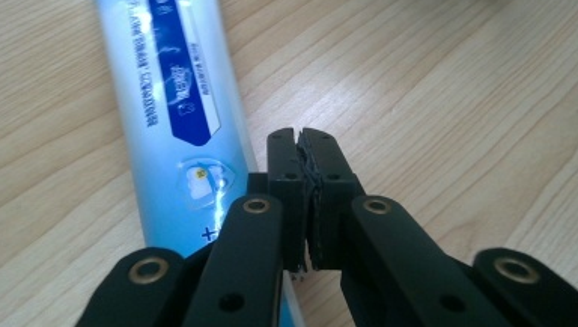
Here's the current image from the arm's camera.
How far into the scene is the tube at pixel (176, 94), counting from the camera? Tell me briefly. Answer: I'd estimate 10.3 centimeters.
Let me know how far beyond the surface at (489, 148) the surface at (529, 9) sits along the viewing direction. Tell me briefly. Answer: I'd say 2.8 centimeters.
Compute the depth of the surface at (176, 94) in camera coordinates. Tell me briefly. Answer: The surface at (176, 94) sits about 10.3 centimeters away.
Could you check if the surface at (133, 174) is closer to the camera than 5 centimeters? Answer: No.
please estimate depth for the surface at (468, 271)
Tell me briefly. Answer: The surface at (468, 271) sits about 6.1 centimeters away.
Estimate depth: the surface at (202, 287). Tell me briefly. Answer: Around 5.3 centimeters.
